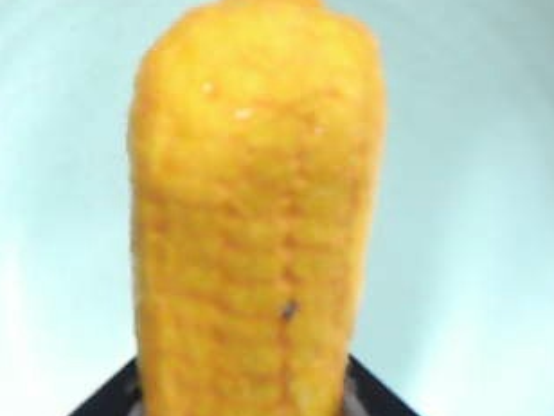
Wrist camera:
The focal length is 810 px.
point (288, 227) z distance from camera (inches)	3.8
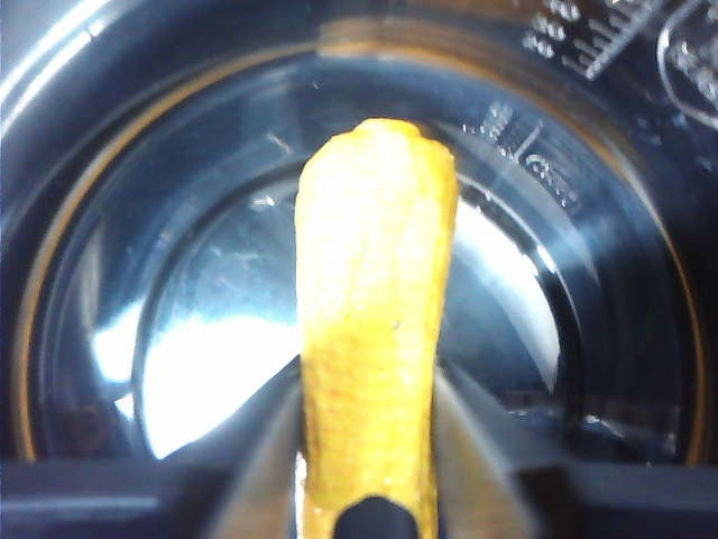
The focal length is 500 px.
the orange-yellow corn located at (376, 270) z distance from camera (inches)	4.2
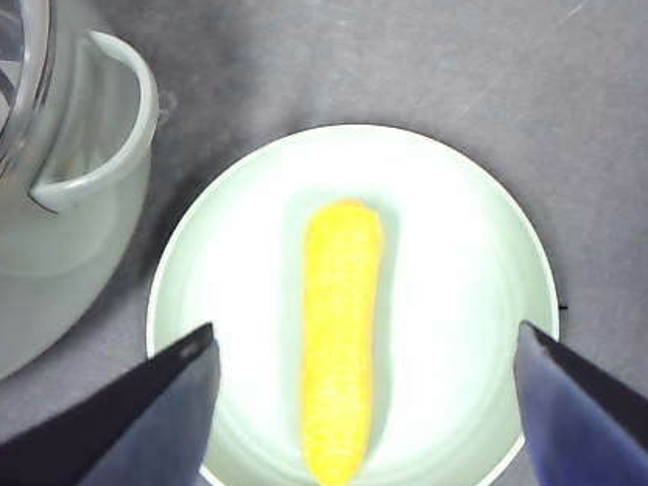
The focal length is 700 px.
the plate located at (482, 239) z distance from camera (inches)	14.4
